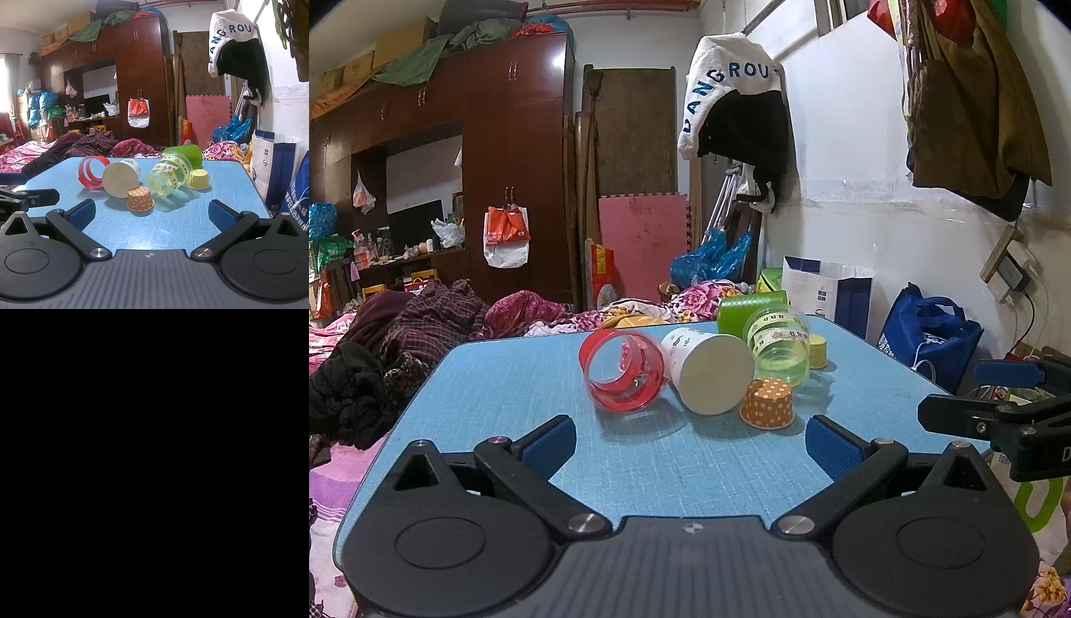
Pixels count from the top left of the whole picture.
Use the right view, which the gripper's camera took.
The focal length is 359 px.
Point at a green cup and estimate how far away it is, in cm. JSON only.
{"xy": [750, 306], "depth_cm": 42.2}
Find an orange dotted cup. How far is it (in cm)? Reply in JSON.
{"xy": [768, 403], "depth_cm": 28.7}
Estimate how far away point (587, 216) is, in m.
2.394
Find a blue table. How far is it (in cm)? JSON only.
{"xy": [508, 381], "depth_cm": 35.6}
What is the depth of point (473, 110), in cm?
166.3
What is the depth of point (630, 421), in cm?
30.3
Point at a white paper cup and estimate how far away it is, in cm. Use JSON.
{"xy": [712, 370], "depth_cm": 29.5}
